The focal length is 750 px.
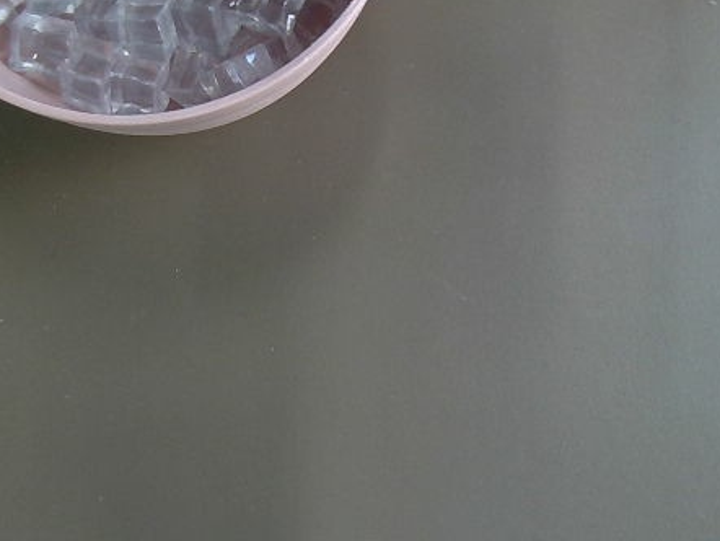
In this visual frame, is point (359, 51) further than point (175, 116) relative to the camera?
Yes

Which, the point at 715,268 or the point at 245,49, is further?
the point at 715,268

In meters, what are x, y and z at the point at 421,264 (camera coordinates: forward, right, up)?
(0.349, 0.028, 0.003)

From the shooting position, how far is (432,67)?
360 millimetres

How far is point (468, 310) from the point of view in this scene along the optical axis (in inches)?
13.64

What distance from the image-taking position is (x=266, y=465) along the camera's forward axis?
337 mm

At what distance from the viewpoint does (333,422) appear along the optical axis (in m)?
0.339

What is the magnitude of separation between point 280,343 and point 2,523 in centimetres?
14.8

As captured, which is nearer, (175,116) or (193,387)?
(175,116)

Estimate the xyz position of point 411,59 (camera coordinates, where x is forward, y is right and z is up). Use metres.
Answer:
(0.360, 0.024, 0.100)

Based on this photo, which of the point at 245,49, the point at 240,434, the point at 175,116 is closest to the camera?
the point at 175,116

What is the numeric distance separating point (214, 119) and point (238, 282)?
0.090 meters

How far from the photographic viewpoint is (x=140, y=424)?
1.108 ft

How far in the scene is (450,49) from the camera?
36.1 cm

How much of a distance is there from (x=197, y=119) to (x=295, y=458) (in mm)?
157

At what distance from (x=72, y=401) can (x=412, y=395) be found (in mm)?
155

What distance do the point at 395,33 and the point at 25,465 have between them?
26.3 cm

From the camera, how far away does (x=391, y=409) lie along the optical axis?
0.341 m

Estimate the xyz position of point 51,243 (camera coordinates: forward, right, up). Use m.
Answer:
(0.347, -0.143, 0.012)

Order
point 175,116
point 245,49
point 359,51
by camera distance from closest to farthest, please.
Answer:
point 175,116 → point 245,49 → point 359,51

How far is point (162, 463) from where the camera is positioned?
0.336m

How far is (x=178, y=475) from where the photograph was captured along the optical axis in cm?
33.6

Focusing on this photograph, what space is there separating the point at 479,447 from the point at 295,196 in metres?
0.142
